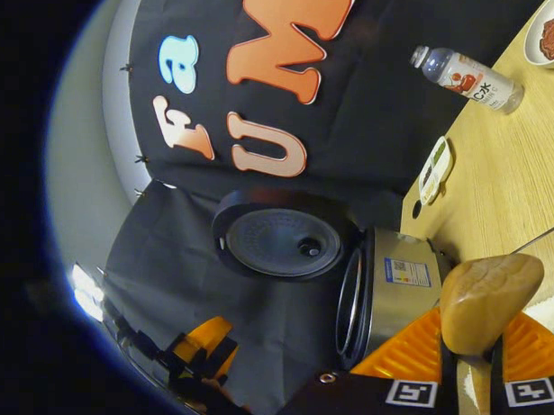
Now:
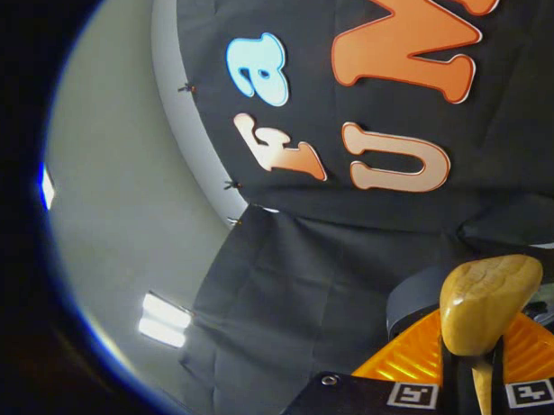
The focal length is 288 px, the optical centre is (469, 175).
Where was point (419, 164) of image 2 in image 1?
[283, 151]
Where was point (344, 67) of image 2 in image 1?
[233, 70]
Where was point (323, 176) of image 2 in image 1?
[212, 156]
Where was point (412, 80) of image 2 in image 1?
[277, 84]
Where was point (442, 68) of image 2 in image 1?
[298, 77]
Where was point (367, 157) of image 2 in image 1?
[244, 142]
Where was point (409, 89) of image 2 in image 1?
[275, 91]
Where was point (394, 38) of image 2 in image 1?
[268, 52]
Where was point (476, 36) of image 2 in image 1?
[322, 55]
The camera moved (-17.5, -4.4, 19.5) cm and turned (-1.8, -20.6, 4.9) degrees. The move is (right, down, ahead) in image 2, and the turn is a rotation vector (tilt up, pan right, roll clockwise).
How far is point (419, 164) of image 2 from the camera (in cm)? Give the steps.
In image 1: (283, 151)
Lens distortion: too large to triangulate
Depth ~ 78.5 cm
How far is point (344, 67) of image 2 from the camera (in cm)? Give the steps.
In image 1: (233, 70)
Lens distortion: too large to triangulate
Depth ~ 53.3 cm
